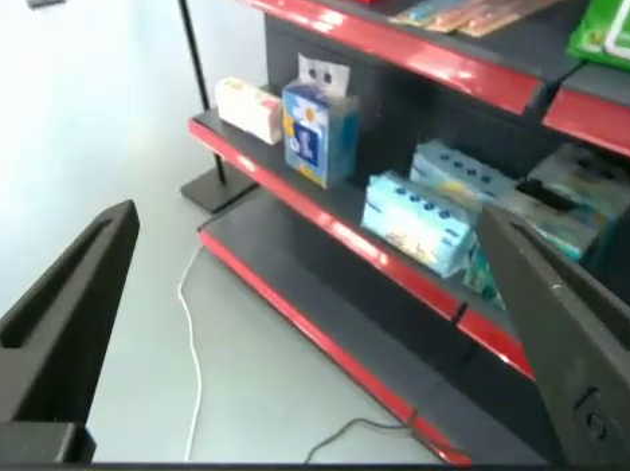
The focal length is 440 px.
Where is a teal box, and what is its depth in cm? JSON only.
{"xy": [321, 116], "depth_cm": 92.6}
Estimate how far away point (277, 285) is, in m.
1.42
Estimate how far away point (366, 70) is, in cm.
102.9
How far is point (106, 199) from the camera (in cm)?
201.3
